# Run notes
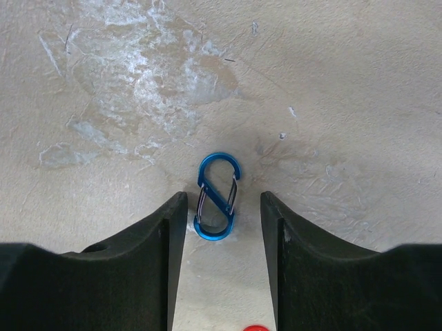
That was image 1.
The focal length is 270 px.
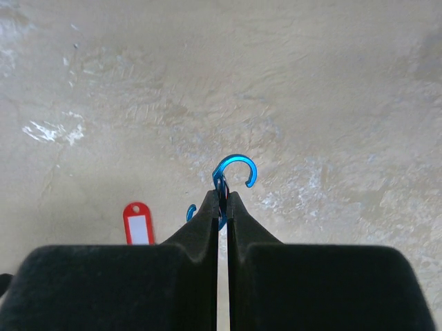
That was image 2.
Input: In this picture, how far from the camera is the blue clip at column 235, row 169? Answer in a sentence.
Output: Measured from the camera, the blue clip at column 235, row 169 is 0.229 metres away.
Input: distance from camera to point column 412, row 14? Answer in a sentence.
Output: From the look of it, point column 412, row 14 is 0.212 metres from the camera.
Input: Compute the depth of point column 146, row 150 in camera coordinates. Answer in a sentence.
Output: From the look of it, point column 146, row 150 is 0.220 metres from the camera.
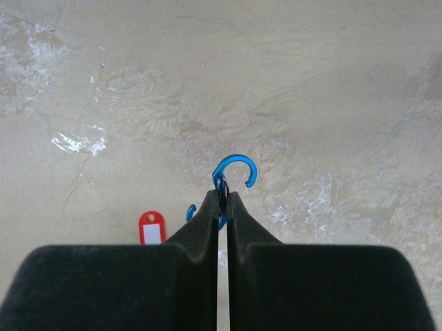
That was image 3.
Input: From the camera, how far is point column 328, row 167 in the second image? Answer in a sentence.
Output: Measured from the camera, point column 328, row 167 in the second image is 0.234 metres away.
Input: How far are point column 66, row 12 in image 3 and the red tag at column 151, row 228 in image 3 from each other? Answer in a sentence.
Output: Going straight from point column 66, row 12 in image 3 to the red tag at column 151, row 228 in image 3 covers 0.189 metres.
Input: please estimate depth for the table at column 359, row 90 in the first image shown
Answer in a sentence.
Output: The estimated depth of the table at column 359, row 90 in the first image shown from the camera is 0.135 metres.
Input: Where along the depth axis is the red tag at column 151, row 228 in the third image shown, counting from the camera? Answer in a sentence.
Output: The distance from the camera to the red tag at column 151, row 228 in the third image shown is 0.241 metres.
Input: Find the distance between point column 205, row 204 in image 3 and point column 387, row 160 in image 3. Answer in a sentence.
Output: The straight-line distance between point column 205, row 204 in image 3 and point column 387, row 160 in image 3 is 0.191 metres.
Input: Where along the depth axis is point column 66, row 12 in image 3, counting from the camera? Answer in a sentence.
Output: The z-distance from the camera to point column 66, row 12 in image 3 is 0.212 metres.
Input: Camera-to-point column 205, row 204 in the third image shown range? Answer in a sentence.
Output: The scene depth at point column 205, row 204 in the third image shown is 0.121 metres.
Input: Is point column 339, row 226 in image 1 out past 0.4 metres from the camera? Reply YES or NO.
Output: NO
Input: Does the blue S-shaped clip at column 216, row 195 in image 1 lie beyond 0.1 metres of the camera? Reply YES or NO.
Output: YES
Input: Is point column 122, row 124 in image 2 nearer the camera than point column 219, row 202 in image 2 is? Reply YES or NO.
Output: NO
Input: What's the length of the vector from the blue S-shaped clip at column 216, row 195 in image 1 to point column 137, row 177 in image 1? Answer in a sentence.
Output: The distance of the blue S-shaped clip at column 216, row 195 in image 1 from point column 137, row 177 in image 1 is about 0.045 metres.
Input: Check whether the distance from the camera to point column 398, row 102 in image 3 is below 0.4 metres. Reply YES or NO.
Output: YES
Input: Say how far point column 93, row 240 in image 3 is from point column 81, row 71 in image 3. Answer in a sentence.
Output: Point column 81, row 71 in image 3 lies at a distance from point column 93, row 240 in image 3 of about 0.147 metres.
